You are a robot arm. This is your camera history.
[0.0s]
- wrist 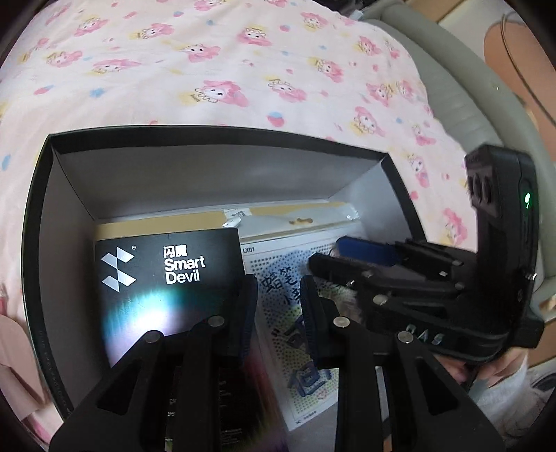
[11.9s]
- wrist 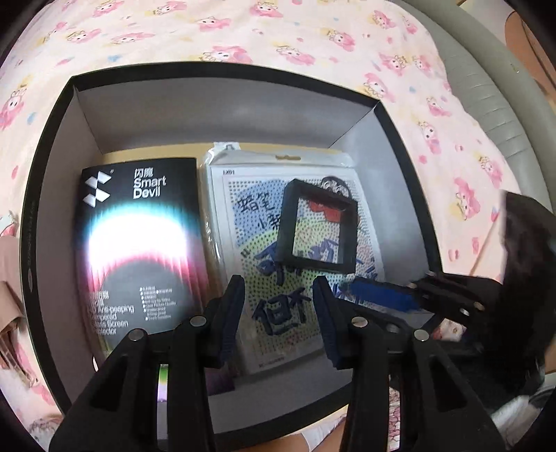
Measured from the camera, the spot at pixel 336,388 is 4.0 inches away.
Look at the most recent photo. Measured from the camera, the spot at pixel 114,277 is 4.4 inches away.
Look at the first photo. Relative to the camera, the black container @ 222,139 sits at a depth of 4.7 inches.
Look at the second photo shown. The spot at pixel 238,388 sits 4.8 inches from the camera.
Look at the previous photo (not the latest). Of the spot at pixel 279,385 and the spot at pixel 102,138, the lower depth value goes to the spot at pixel 102,138.
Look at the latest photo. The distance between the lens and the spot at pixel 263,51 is 11.2 inches.
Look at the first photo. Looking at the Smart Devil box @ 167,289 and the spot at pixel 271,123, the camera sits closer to the Smart Devil box @ 167,289.
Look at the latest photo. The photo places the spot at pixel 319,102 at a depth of 7.1 inches.
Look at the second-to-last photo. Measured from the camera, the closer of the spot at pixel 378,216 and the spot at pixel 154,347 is the spot at pixel 154,347.
